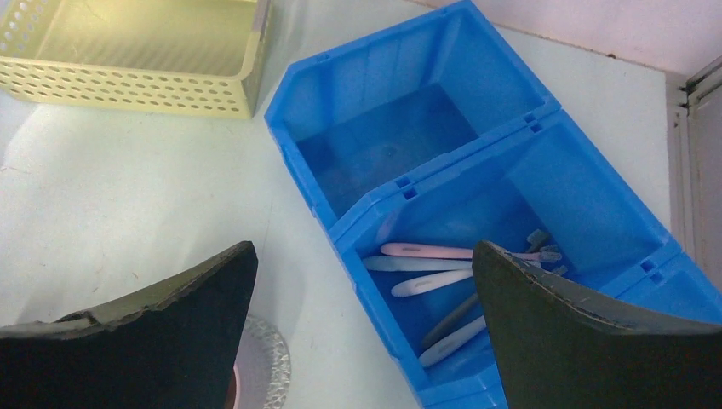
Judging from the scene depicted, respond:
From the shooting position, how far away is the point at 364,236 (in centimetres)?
31.3

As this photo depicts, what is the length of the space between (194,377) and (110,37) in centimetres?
51.9

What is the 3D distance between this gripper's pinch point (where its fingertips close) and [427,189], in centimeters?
15.4

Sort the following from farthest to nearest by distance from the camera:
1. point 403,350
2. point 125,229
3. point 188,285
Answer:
point 125,229
point 403,350
point 188,285

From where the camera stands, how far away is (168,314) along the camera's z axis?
8.3 centimetres

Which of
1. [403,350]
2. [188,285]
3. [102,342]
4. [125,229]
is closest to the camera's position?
[102,342]

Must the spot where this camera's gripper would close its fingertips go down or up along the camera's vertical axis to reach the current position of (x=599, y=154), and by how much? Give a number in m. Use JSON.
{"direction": "up", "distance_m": 0.061}

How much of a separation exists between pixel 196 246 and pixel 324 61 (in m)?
0.22

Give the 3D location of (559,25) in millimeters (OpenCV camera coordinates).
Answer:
(280, -257, 518)

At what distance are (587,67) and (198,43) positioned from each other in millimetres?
522

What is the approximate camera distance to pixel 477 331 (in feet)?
1.15

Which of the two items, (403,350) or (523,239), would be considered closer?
(403,350)

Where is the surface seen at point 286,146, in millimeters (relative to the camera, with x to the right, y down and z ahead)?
(-76, -58, 359)

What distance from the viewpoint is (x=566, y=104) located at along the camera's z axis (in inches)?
18.86

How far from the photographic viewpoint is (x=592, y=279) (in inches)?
12.64

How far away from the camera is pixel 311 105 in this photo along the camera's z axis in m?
0.38

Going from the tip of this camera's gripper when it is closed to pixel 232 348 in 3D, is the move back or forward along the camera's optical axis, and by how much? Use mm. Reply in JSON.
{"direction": "back", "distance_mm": 26}

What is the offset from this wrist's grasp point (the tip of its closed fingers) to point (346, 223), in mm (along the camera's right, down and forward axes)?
(-15, -2, 161)

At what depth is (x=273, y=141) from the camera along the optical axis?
1.252ft

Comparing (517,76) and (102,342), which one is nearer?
(102,342)

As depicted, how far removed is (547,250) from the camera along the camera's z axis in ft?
1.23

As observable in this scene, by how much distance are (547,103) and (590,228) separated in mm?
125

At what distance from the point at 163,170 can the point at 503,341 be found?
397mm

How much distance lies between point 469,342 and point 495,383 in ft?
0.36

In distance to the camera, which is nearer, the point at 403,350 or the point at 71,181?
the point at 403,350

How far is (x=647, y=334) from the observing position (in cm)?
5.8

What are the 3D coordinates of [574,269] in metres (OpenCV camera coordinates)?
(0.216, 0.065, 0.374)
